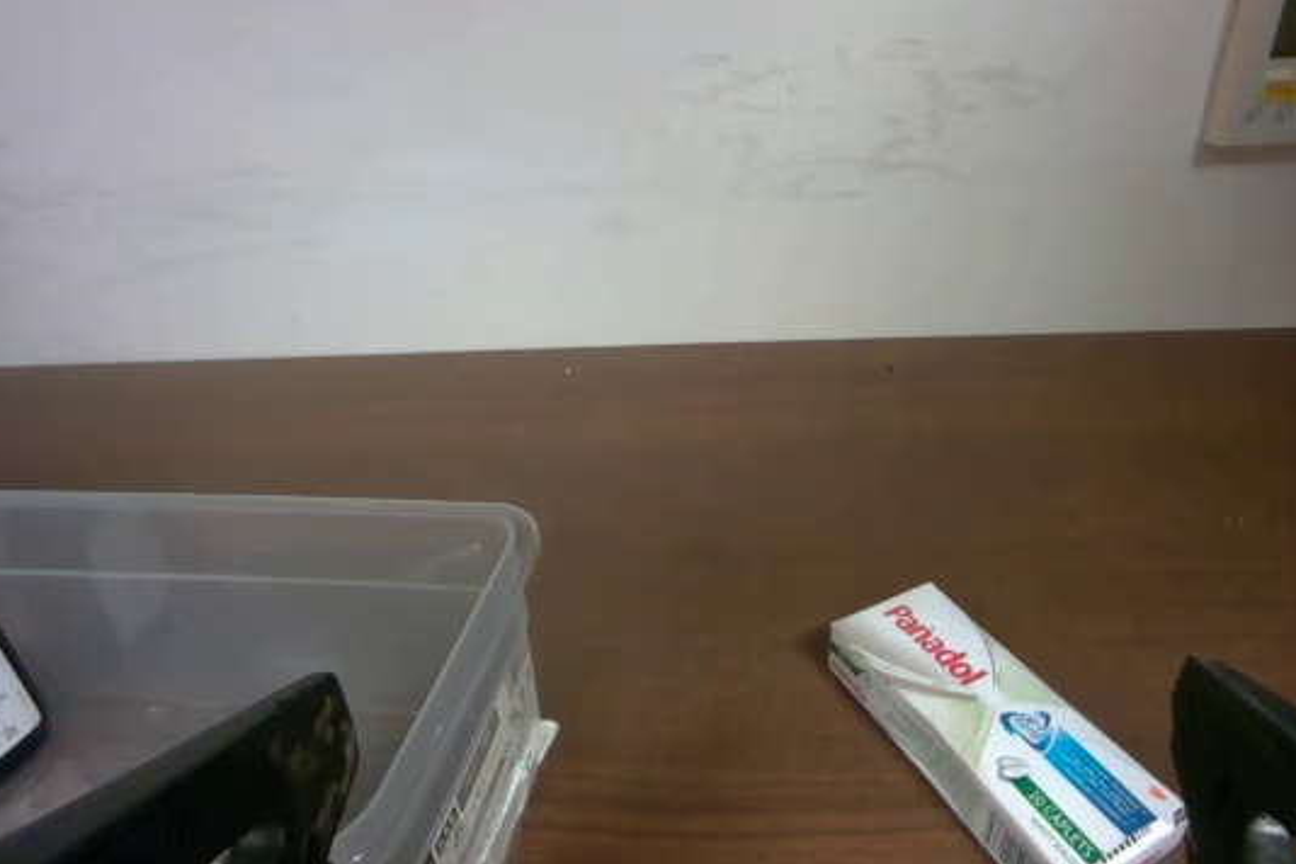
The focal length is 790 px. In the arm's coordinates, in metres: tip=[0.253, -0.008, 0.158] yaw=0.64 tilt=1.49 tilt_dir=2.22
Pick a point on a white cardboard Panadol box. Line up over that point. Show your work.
White cardboard Panadol box: at (1054, 797)
Where the gripper would land: below the image
Gap right in the image ≈ 0.093 m
Gap up in the image ≈ 0.088 m
Image right, in the arm's axes = (cos(yaw), sin(yaw)) = (cos(0.64), sin(0.64)) = (0.802, 0.597)
Image up, in the arm's axes = (-sin(yaw), cos(yaw)) = (-0.597, 0.802)
Move = gap right × image right + gap up × image up = 0.093 × (0.802, 0.597) + 0.088 × (-0.597, 0.802) = (0.022, 0.126) m
New position = tip + move = (0.253, -0.008) + (0.022, 0.126) = (0.275, 0.118) m
Distance to move = √(0.022² + 0.126²) = 0.128 m
Lined up before the move (within 0.02 m)? 0.128 ≥ 0.02, so no
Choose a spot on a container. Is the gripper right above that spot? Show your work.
Container: at (173, 600)
Where the gripper would land: below the image
Gap right in the image ≈ -0.212 m
Gap up in the image ≈ 0.154 m
Image right, in the arm's axes = (cos(yaw), sin(yaw)) = (cos(0.64), sin(0.64)) = (0.802, 0.597)
Image up, in the arm's axes = (-sin(yaw), cos(yaw)) = (-0.597, 0.802)
Move = gap right × image right + gap up × image up = -0.212 × (0.802, 0.597) + 0.154 × (-0.597, 0.802) = (-0.262, -0.003) m
New position = tip + move = (0.253, -0.008) + (-0.262, -0.003) = (-0.009, -0.011) m
Distance to move = √((-0.262)² + (-0.003)²) = 0.262 m
Lined up (within 0.02 m)? 0.262 ≥ 0.02, so no
